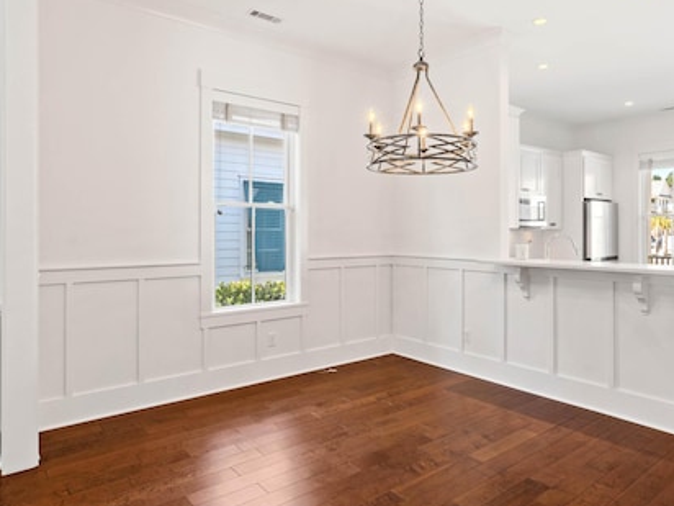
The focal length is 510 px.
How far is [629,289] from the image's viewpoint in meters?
3.44

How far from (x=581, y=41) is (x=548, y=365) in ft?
9.40

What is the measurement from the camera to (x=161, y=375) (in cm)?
404

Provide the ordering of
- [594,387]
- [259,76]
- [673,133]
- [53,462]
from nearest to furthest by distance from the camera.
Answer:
1. [53,462]
2. [594,387]
3. [259,76]
4. [673,133]

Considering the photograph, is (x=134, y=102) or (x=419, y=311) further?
(x=419, y=311)

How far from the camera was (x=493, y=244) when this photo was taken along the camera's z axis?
4375 millimetres

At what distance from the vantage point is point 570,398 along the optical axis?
12.5 feet

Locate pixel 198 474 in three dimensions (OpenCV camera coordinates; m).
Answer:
(-0.74, 1.20, 2.90)

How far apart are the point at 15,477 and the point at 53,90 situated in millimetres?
2383

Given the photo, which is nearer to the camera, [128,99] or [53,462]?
[53,462]

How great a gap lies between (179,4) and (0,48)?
1211 mm

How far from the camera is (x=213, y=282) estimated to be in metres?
4.27

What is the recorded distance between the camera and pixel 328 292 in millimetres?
4950

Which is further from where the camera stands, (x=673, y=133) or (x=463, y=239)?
(x=673, y=133)

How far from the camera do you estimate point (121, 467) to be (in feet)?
9.88

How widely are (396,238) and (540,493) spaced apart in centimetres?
311

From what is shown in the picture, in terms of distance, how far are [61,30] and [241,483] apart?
315cm

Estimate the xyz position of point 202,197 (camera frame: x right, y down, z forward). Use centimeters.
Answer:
(-108, -46, 417)

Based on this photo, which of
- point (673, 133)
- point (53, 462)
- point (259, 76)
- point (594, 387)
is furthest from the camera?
point (673, 133)

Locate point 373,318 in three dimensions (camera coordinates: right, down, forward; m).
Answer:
(0.40, 0.67, 5.29)

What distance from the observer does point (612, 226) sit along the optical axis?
7.24 meters

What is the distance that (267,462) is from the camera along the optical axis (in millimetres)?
3005

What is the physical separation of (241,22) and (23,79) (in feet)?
5.86
